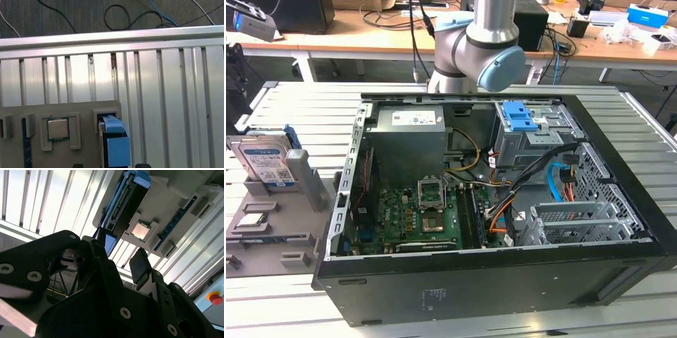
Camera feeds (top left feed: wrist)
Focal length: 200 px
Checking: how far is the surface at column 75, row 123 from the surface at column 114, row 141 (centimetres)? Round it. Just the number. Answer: 15
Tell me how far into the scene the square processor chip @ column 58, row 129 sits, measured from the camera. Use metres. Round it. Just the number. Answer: 0.31
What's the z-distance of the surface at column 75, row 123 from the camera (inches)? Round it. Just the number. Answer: 12
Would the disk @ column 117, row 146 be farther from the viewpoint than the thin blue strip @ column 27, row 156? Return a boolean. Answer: False
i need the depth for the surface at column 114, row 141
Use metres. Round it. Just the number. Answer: 0.17
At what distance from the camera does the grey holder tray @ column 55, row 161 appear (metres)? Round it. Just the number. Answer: 0.31
